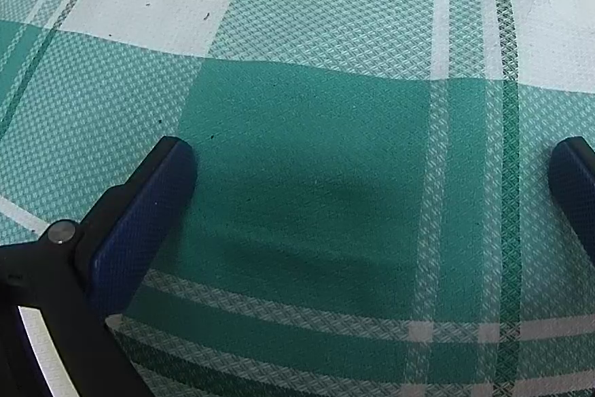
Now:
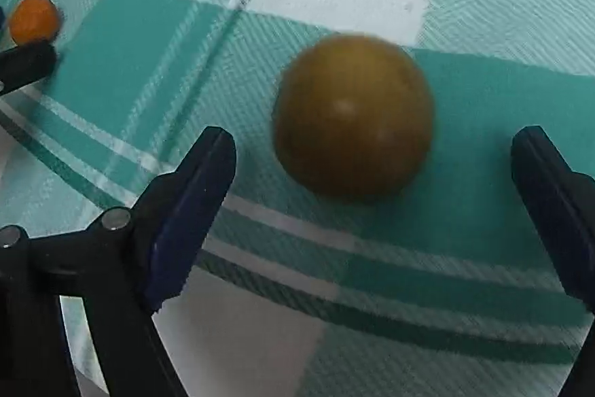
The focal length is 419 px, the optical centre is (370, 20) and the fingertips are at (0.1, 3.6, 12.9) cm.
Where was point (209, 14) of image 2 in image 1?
[31, 36]
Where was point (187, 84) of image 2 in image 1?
[5, 106]
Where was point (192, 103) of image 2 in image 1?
[7, 124]
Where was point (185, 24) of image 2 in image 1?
[12, 47]
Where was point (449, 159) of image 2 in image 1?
[226, 178]
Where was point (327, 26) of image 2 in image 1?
[124, 40]
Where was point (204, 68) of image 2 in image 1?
[19, 90]
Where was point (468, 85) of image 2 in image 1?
[252, 94]
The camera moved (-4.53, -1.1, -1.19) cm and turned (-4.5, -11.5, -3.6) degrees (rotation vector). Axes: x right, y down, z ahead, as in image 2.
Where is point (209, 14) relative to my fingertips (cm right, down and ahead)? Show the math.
Match in image 1: (31, 36)
Lens distortion: too large to triangulate
Depth: about 17.5 cm
Right of the camera: about -7.1 cm
Down from the camera: about -0.3 cm
From the fingertips = (right, down, depth) - fingertips = (-7.1, -0.3, 17.5) - (0.1, 3.6, 12.9) = (-7.2, -3.9, 4.6) cm
Between the fingers? no
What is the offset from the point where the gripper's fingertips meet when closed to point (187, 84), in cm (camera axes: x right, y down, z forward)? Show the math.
Match in image 1: (5, 106)
Lens distortion: too large to triangulate
Depth: about 15.4 cm
Right of the camera: about -7.3 cm
Down from the camera: about 2.6 cm
From the fingertips = (right, down, depth) - fingertips = (-7.3, 2.6, 15.4) - (0.1, 3.6, 12.9) = (-7.4, -1.0, 2.5) cm
Between the fingers? no
